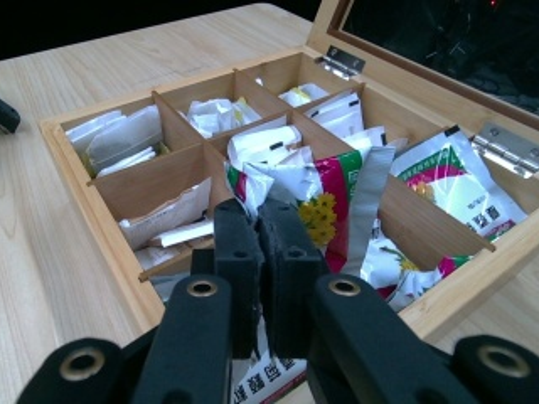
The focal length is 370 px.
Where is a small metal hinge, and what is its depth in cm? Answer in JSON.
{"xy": [501, 147], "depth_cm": 21.8}
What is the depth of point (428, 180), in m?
0.217
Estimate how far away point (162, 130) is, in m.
0.265
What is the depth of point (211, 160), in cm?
21.7
